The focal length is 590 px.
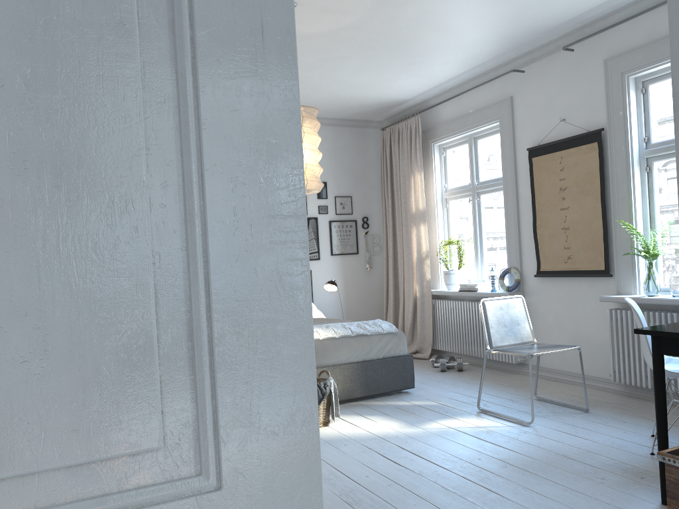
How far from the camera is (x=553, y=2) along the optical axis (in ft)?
13.3

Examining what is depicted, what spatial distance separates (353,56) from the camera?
16.0 feet

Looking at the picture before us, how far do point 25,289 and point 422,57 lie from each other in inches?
193

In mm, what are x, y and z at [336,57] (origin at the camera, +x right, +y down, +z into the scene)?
(-25, -1727, 4879)

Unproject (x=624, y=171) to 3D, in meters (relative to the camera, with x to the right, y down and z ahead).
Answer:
(2.11, -0.69, 4.34)

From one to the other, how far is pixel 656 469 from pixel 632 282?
1761 millimetres

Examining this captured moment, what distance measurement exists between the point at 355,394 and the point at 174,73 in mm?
4192

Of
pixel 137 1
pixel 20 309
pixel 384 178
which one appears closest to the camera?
pixel 20 309

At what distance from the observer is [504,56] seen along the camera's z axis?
5109 mm

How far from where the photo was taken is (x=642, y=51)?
13.6 ft

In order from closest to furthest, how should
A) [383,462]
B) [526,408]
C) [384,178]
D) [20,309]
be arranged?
[20,309] < [383,462] < [526,408] < [384,178]

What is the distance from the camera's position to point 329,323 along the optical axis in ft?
16.2

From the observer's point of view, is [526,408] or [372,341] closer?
[526,408]

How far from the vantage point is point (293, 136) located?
0.70 m

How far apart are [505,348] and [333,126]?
3.90 meters

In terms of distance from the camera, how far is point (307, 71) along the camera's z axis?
5.21 metres

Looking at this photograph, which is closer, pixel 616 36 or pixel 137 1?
pixel 137 1

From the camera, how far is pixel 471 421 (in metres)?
3.94

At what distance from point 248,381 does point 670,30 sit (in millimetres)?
1573

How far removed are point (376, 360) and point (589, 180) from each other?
86.5 inches

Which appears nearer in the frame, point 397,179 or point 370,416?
point 370,416

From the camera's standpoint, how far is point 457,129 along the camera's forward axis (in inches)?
238

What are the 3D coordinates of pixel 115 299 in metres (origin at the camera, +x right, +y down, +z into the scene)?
(-0.23, 0.04, 0.61)
